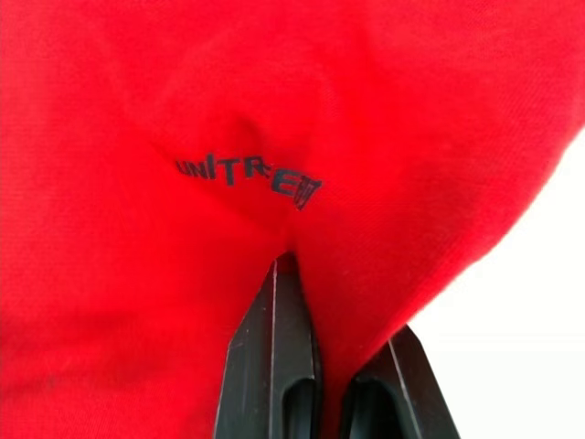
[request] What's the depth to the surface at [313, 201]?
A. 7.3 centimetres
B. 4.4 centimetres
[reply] A.
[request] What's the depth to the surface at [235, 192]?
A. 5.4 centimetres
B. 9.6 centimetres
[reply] B.
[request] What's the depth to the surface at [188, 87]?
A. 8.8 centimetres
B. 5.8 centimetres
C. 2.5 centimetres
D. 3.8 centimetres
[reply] A.
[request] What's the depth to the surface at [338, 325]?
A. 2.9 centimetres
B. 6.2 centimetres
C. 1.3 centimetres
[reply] B.
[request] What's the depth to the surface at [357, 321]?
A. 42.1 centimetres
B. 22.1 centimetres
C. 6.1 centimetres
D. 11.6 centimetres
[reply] C.
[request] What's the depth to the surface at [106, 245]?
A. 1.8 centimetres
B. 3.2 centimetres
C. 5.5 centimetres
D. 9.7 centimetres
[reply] D.
